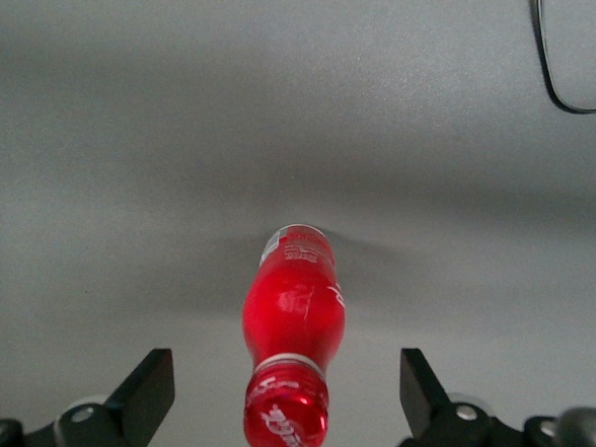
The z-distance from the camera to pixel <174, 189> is 28.8 cm.
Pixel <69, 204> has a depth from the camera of 29.2 cm.
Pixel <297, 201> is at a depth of 28.9 cm.
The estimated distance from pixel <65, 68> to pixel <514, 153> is 32.5 cm.
